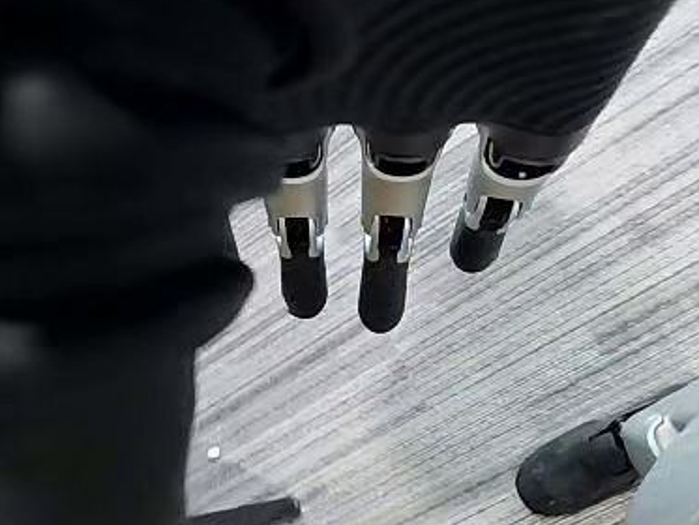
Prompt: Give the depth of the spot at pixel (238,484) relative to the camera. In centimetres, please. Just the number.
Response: 58.0

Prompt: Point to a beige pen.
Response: not in this picture

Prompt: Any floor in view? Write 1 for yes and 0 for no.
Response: 1

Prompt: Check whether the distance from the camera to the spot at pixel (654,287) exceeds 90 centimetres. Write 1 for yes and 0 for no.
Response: 0

